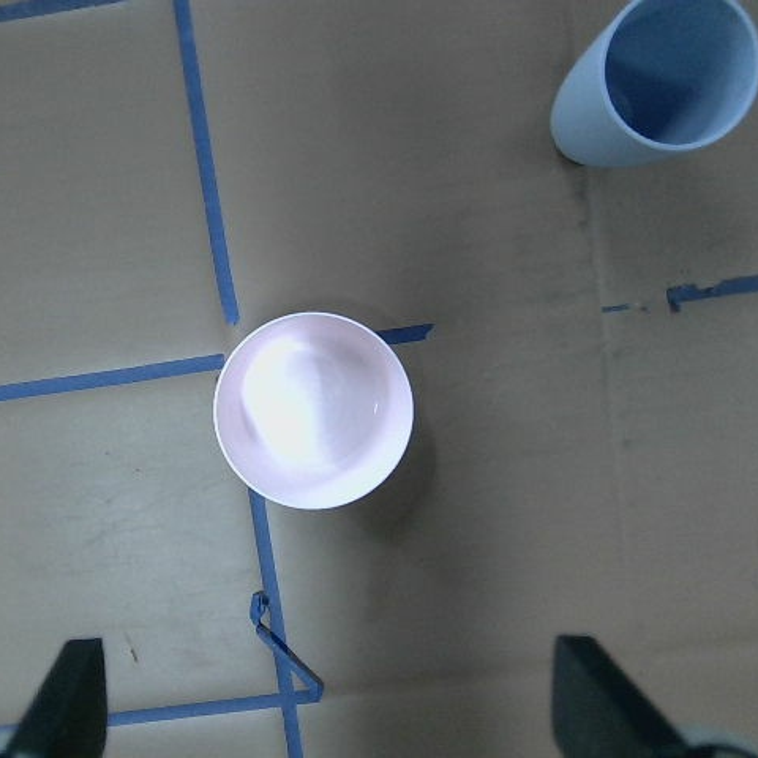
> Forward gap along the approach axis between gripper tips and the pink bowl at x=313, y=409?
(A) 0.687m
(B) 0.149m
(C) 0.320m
(C) 0.320m
